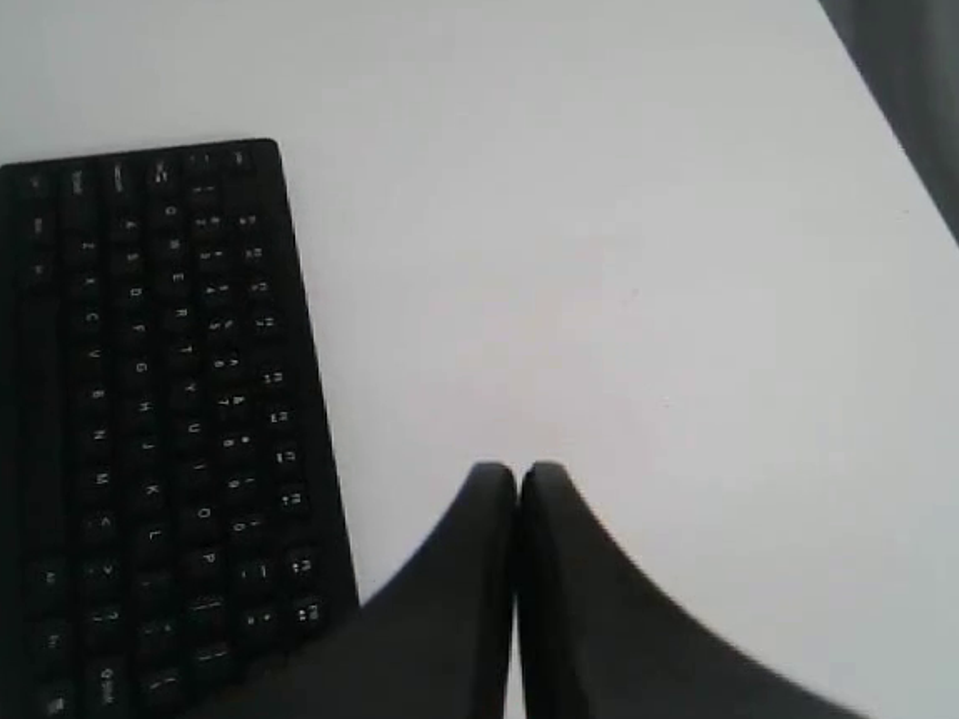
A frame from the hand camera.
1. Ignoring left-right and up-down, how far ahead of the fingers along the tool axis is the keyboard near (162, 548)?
18.6 cm ahead.
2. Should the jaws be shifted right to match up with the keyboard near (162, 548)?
No
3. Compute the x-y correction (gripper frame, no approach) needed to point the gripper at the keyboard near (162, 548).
Move the gripper 14.0 cm left and 12.5 cm down.
